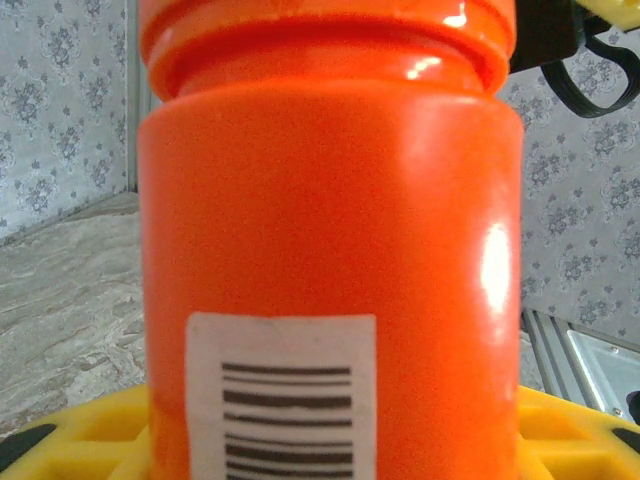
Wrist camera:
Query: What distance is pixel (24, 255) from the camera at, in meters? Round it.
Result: 0.49 m
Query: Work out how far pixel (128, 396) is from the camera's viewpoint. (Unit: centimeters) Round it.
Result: 7 cm
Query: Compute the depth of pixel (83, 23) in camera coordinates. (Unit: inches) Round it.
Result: 21 in
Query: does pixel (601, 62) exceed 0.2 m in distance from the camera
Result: yes
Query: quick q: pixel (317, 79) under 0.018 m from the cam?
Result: no
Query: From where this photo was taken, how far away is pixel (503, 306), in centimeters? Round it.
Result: 5 cm
